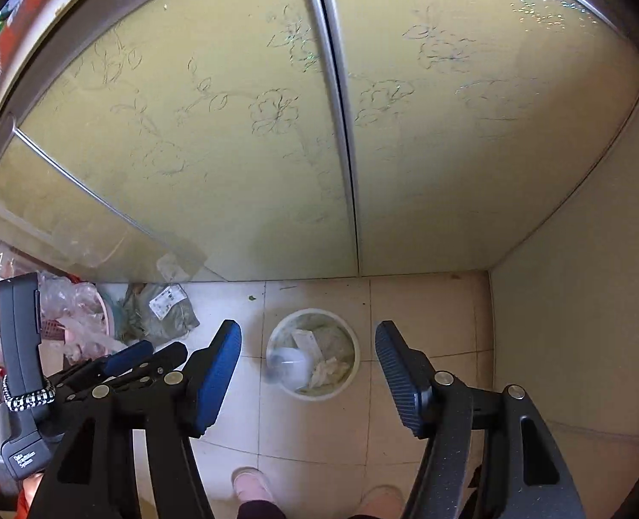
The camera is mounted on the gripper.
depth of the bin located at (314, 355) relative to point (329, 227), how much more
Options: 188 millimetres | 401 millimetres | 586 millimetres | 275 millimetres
188 millimetres

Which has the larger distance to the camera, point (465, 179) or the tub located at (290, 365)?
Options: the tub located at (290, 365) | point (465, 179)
the tub located at (290, 365)

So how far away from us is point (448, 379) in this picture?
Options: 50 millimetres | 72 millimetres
72 millimetres

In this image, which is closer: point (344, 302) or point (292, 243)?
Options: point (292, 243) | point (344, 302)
point (292, 243)

